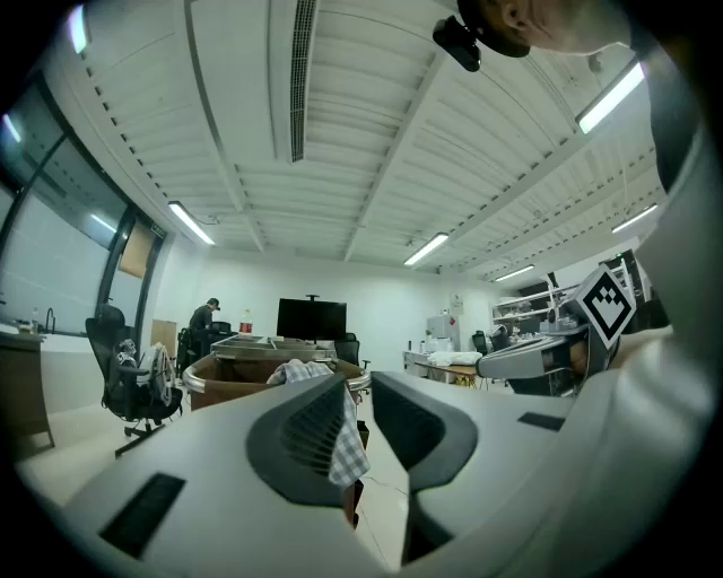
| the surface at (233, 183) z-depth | 5.2 ft |
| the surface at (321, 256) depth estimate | 12.0 ft |
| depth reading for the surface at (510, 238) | 9.6 ft |
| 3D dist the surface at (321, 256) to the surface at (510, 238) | 13.7 ft |
